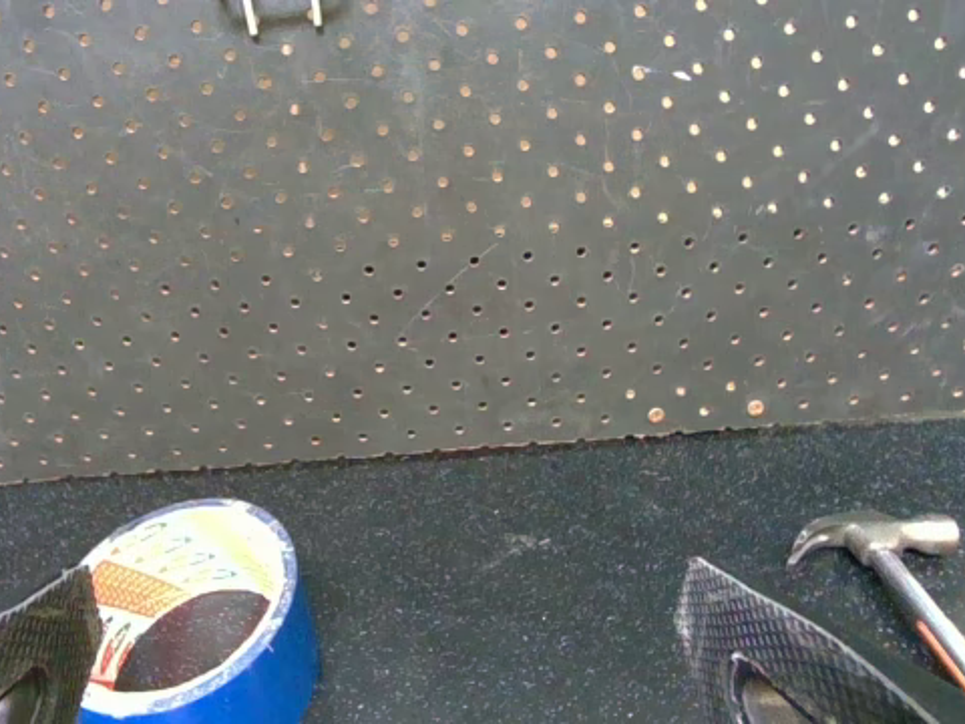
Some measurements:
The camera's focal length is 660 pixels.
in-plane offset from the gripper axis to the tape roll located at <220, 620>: left by 0.073 m / down by 0.151 m
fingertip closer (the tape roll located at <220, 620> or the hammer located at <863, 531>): the tape roll
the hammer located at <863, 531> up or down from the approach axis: down
